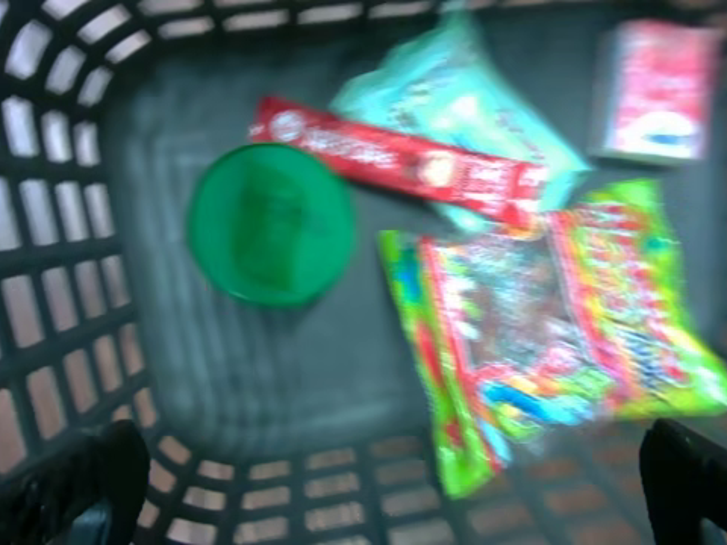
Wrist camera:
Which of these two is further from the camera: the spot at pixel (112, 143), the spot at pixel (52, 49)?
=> Of the spot at pixel (112, 143) and the spot at pixel (52, 49), the one farther from the camera is the spot at pixel (112, 143).
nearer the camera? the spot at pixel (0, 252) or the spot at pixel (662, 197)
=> In the comparison between the spot at pixel (0, 252) and the spot at pixel (662, 197), the closer to the camera is the spot at pixel (0, 252).
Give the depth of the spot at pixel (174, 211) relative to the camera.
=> In camera coordinates, the spot at pixel (174, 211) has a depth of 27.5 cm.
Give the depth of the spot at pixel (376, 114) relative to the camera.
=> Measured from the camera, the spot at pixel (376, 114) is 25.9 cm away.
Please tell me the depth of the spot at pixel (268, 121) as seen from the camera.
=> The range from the camera to the spot at pixel (268, 121) is 26.6 cm.
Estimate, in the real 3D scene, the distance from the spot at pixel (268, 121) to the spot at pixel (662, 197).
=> Measured in 3D, the distance from the spot at pixel (268, 121) to the spot at pixel (662, 197) is 24.1 cm.
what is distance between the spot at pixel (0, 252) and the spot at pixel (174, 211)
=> The distance from the spot at pixel (0, 252) to the spot at pixel (174, 211) is 10.3 cm.
